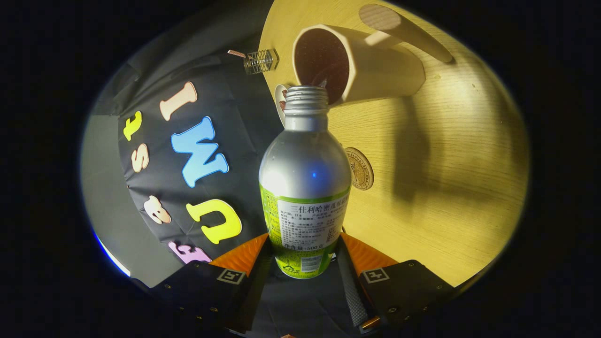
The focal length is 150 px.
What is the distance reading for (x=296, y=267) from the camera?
0.117 metres

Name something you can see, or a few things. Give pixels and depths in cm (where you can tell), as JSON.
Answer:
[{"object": "bottle", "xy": [304, 188], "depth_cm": 8.0}, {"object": "table", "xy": [446, 188]}, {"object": "cup", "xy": [371, 65]}]

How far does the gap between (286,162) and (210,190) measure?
778 millimetres

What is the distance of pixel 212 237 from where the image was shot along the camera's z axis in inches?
28.44

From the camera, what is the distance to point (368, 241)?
1.269ft

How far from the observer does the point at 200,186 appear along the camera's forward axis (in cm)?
66.6

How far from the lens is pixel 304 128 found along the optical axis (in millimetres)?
85

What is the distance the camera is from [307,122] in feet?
0.273

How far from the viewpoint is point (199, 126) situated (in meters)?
0.611

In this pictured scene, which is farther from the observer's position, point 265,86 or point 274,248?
point 265,86

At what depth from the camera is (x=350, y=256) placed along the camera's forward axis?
96 mm

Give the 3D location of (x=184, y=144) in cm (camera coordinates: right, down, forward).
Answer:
(-63.3, -18.2, 60.8)

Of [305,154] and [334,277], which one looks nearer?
[305,154]

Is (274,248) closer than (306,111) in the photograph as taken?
No

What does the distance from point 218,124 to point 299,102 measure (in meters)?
0.742

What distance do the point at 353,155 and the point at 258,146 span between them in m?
0.537

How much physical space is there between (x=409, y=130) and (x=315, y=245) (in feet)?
0.607

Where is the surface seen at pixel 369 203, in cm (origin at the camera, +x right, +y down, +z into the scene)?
(14.1, 7.1, 31.6)
